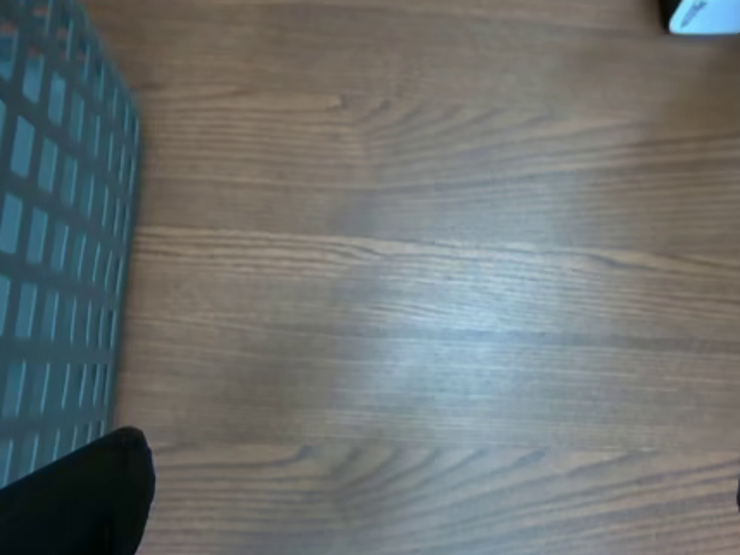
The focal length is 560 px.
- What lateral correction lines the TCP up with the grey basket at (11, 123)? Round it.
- 19 cm to the left.
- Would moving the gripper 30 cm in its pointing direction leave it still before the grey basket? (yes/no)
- No.
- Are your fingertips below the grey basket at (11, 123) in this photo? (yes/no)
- Yes.
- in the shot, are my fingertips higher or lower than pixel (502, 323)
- Lower.
